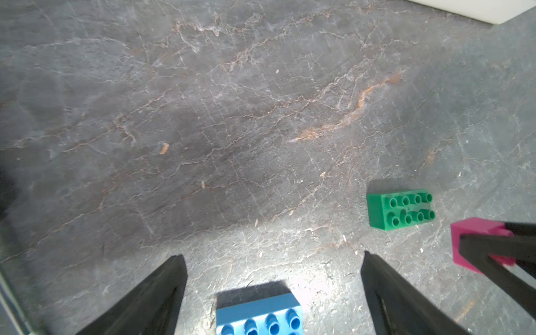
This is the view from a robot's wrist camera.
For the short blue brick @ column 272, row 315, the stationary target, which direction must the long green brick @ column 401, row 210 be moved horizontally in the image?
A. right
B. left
B.
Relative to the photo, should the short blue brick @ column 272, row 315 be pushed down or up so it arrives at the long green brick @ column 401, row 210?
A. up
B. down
A.
